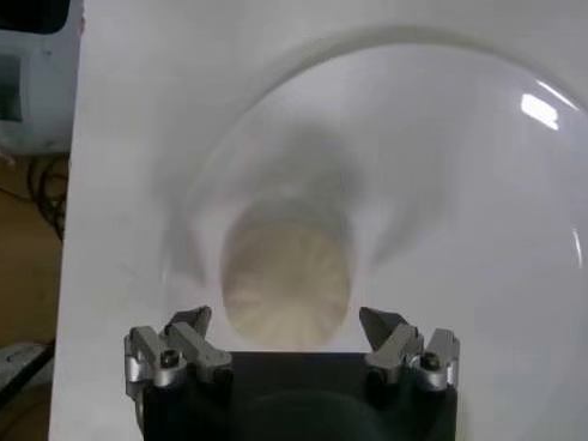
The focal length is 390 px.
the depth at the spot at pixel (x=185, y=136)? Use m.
Roughly 0.254 m from the viewpoint.
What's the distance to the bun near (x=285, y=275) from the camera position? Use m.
Roughly 0.250 m from the viewpoint.
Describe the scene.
A gripper with two metal-jointed fingers reaches over a large white plate holding a pale, round, bun-like item with a ridged top. The plate sits on a white surface, and dark cables are visible past its left edge.
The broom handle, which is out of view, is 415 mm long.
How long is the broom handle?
The broom handle is 415 mm long.
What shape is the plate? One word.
Round
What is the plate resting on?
A white tabletop
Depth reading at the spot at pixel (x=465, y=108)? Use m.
0.258 m, roughly.
